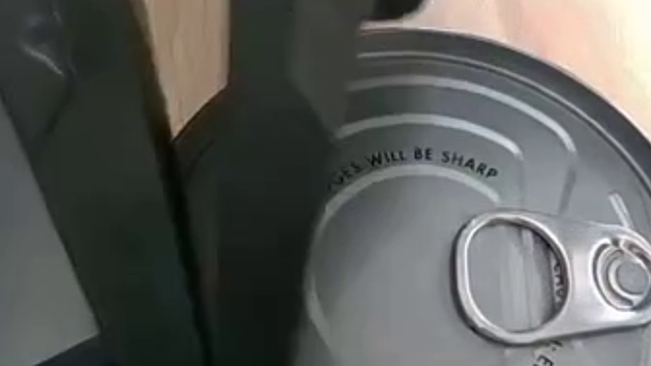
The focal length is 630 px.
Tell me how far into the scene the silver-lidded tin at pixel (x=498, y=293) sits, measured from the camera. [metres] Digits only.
0.091
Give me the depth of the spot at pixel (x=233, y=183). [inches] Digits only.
2.7
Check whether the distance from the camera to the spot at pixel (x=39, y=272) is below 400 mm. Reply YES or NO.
YES
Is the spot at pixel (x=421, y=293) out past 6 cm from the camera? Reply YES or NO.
YES
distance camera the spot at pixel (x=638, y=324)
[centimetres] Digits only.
8.7
